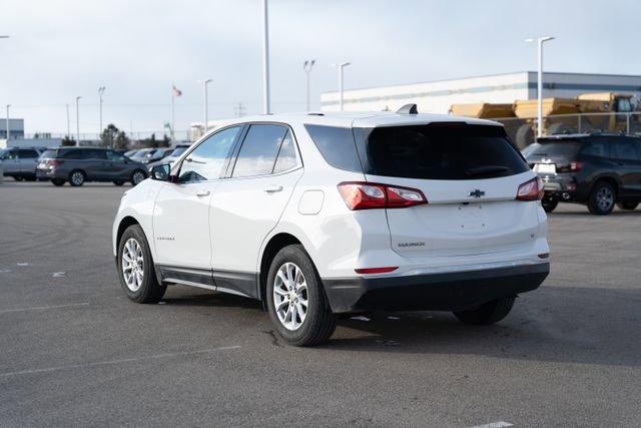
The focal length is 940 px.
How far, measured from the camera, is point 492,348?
7238 millimetres

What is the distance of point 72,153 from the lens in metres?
39.8

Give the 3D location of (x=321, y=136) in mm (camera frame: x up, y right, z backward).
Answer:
(599, 4, -7270)

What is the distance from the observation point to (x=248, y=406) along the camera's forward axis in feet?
18.4

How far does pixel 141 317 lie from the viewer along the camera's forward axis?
8586mm

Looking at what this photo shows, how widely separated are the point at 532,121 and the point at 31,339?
38380 mm

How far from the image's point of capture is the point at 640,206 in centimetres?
2434

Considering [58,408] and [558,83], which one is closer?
[58,408]

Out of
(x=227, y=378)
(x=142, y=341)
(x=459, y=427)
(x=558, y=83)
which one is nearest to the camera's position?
(x=459, y=427)

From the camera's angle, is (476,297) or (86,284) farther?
(86,284)

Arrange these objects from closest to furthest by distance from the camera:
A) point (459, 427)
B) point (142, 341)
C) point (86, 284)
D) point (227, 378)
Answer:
point (459, 427) → point (227, 378) → point (142, 341) → point (86, 284)

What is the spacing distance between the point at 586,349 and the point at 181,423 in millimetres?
3375

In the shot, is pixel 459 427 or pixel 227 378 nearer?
pixel 459 427

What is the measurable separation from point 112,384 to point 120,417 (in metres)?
0.77

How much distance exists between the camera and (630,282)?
1038cm

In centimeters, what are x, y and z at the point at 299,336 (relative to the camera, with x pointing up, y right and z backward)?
(-93, -16, -712)

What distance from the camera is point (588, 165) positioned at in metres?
20.2

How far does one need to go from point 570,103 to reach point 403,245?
40.0 m

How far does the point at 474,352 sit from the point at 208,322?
249cm

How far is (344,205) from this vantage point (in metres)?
6.72

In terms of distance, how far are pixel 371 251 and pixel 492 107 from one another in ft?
132

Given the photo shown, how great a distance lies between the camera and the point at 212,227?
26.7 feet

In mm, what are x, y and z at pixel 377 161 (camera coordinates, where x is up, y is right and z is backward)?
(379, 412, -6816)
